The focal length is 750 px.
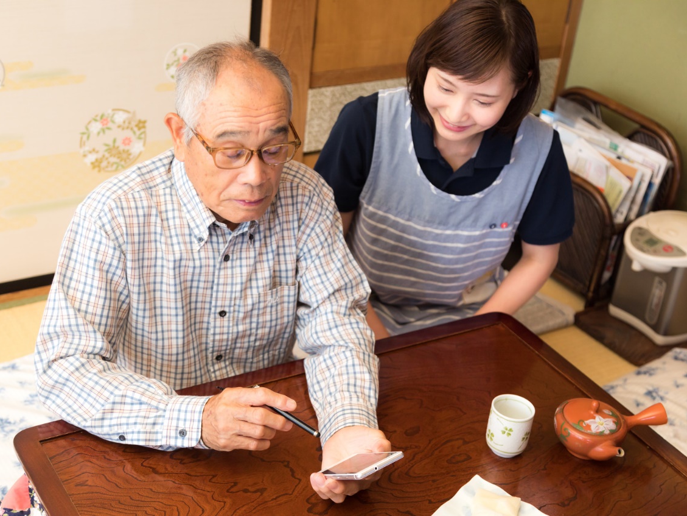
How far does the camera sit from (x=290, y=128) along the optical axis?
1472 millimetres

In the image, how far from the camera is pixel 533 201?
2035 mm

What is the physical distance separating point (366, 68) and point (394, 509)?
2.36m

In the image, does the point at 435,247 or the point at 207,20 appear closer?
the point at 435,247

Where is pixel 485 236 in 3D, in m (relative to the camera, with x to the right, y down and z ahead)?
(0.39, -0.06, 2.08)

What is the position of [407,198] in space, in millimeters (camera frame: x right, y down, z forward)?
(172, -161, 2027)

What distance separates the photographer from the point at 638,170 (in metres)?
3.05

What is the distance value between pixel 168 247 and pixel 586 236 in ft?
7.05

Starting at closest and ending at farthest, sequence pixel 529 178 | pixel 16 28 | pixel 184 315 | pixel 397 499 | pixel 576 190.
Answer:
pixel 397 499, pixel 184 315, pixel 529 178, pixel 16 28, pixel 576 190

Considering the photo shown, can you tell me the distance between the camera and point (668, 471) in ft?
4.51

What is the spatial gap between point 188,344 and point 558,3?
274 cm

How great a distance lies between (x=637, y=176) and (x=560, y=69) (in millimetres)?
927

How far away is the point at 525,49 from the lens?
1682mm

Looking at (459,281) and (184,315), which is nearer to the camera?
(184,315)

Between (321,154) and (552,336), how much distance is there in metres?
1.44

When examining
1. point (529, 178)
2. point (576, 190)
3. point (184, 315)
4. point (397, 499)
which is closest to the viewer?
point (397, 499)

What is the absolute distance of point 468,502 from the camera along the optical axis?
1.26m

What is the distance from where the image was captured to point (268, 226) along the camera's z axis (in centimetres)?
159

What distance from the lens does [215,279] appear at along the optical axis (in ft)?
5.15

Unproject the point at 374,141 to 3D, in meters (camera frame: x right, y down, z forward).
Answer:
(0.08, -0.31, 1.97)

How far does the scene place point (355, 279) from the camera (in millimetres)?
1660

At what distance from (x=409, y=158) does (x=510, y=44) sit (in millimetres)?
425
